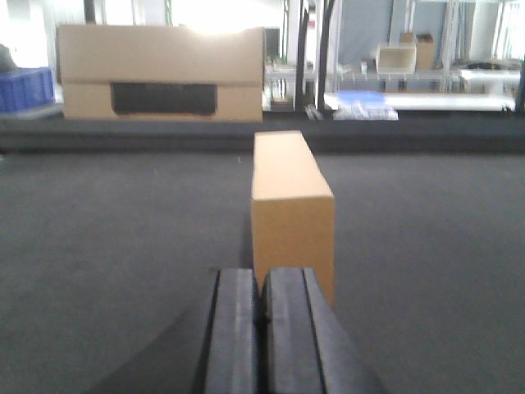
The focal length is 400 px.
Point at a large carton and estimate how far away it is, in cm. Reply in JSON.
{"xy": [292, 197], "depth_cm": 27.9}
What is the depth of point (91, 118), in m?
0.984
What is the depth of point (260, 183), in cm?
30.8
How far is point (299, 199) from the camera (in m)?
0.279
